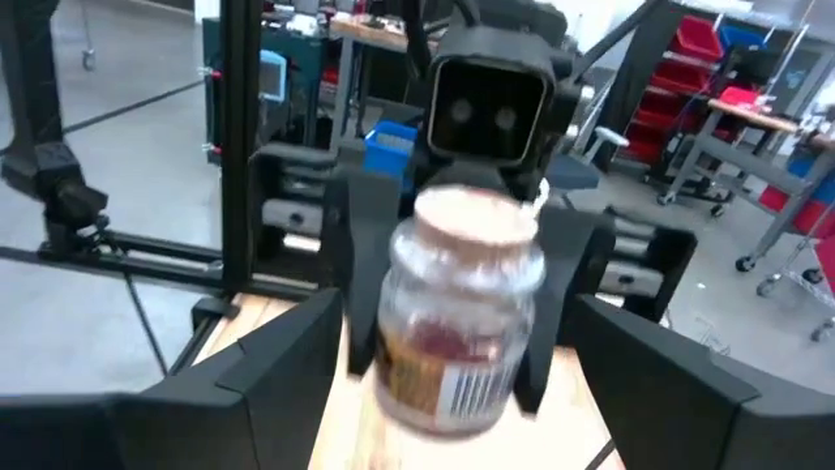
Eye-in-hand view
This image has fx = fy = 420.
To fit around the tiny jar at (465, 276), the fingers should spread 37 millimeters.
Physically, the tiny jar at (465, 276) is about 62 millimeters in length.
